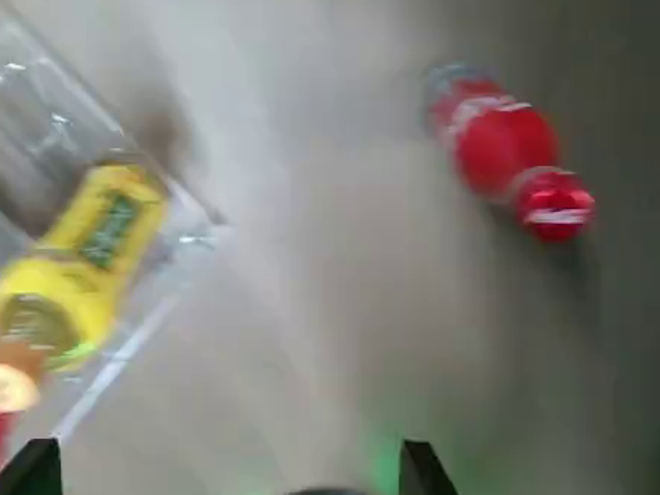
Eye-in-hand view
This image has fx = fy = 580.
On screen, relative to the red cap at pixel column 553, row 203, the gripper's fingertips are lower.
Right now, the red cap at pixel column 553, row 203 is 16.2 centimeters from the gripper tips.
